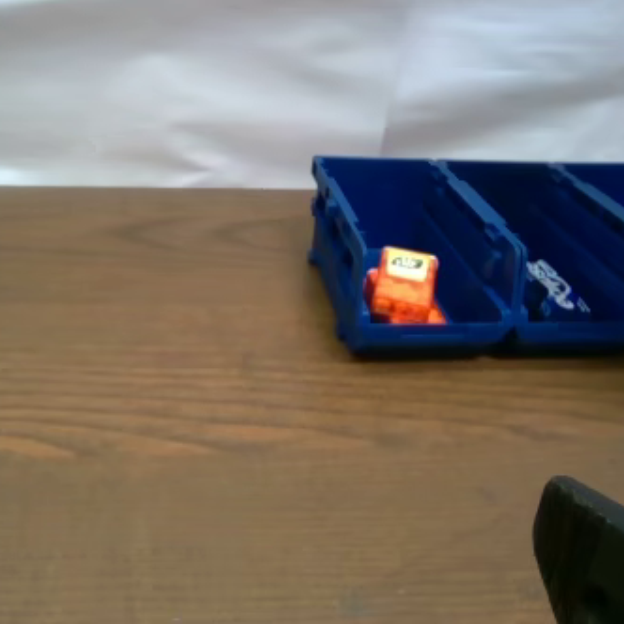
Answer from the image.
Operator: how far do the fingers have to go forward to get to the orange candy
(in centimeters) Leave out the unit.
Robot: 28.4
Operator: What's the fingertip-to-target distance if the target is the blue wrapper? (in centimeters) Leave out the unit.
Robot: 39.1
Operator: To center the gripper on the orange candy, go left or right?
Robot: right
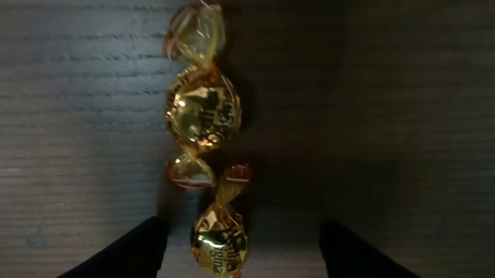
Operator: What's the fingertip-to-target distance if the target is the gold candy near (222, 243)? (in centimeters) Leave out the unit.
Robot: 1.7
